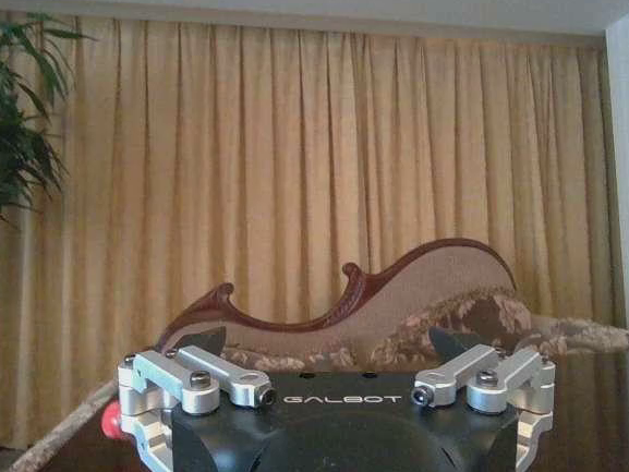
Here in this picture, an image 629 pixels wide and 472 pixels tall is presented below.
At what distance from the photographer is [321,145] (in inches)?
97.58

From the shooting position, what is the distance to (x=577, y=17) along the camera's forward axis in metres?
2.342

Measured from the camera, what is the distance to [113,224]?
2.292 m

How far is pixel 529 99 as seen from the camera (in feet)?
9.047

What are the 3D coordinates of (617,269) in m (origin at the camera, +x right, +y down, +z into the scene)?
(1.918, 0.214, 2.733)

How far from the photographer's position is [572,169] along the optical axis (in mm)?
2794

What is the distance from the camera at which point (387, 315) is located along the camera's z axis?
6.194 feet

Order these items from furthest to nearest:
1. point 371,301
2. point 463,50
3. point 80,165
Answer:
point 463,50 → point 80,165 → point 371,301

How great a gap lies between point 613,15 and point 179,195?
2541mm

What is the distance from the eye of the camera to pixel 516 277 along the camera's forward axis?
8.727 ft

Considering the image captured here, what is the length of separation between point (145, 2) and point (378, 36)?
1345mm

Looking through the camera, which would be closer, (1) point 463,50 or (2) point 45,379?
(2) point 45,379

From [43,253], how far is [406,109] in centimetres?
221.4

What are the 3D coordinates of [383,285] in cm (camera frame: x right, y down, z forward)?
(31.2, 22.4, 197.1)

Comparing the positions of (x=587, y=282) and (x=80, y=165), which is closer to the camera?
(x=80, y=165)

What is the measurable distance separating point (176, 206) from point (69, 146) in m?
0.643

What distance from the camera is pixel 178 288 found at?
2.334 m

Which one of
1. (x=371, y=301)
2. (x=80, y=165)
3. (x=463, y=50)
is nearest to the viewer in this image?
(x=371, y=301)

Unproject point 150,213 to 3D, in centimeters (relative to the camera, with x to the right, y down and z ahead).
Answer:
(-89.4, -12.5, 232.7)

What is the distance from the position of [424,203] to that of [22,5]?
244.2 cm

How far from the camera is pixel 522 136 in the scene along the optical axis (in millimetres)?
2743

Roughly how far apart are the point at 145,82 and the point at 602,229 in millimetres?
2925

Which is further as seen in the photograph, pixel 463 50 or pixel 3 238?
pixel 463 50
